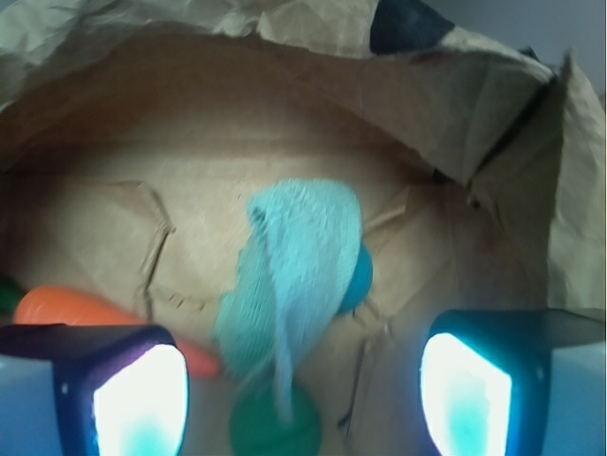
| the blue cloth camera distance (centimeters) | 9 |
